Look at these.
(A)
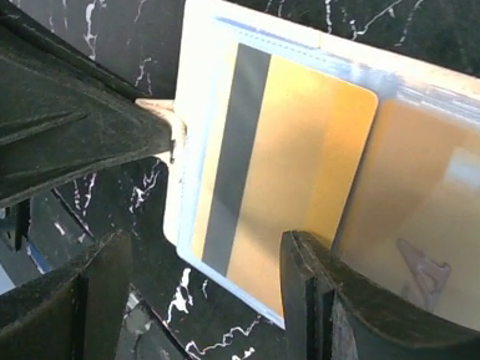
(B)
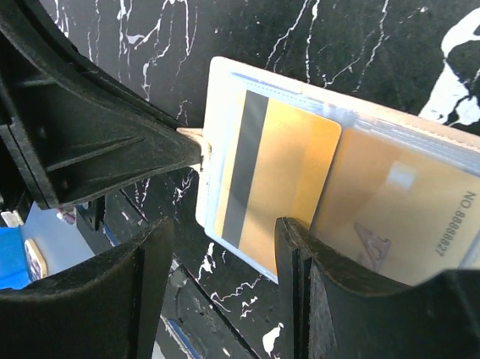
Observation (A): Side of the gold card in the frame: right.
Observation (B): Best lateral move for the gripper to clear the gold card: left.
